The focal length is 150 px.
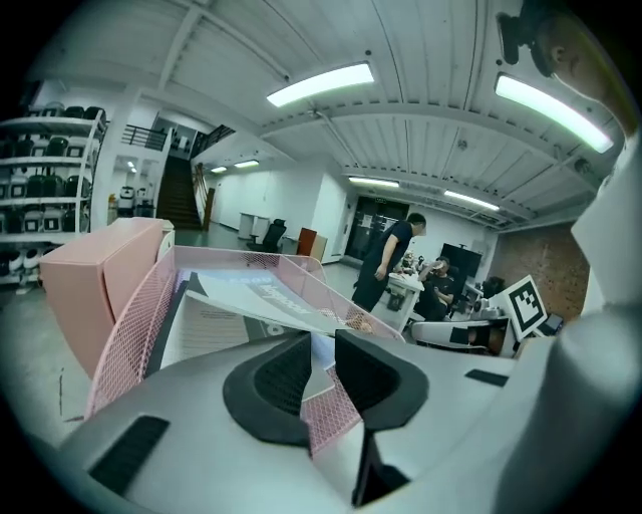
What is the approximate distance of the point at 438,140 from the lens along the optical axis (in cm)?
157.6

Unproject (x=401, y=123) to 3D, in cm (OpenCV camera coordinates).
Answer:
(112.5, -186.1, 157.7)

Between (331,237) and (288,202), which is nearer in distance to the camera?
(288,202)

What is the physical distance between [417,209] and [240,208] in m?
5.574

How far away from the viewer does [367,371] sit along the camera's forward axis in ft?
0.237

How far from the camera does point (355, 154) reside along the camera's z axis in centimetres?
285.3

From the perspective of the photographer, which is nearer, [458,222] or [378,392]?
[378,392]

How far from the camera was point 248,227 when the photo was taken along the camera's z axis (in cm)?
384.1

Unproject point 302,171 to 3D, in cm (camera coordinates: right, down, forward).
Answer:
(-47.1, -207.4, 339.8)

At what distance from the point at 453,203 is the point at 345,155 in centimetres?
304.8

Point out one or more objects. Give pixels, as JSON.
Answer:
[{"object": "notebook", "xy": [256, 293]}, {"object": "organizer", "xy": [135, 320]}]

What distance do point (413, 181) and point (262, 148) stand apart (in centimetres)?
365.7

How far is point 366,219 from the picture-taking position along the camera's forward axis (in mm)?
4771

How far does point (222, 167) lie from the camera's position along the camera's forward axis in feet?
13.596

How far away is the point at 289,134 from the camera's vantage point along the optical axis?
2519 millimetres

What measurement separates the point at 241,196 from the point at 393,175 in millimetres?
4465

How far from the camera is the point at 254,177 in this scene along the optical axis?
4111mm
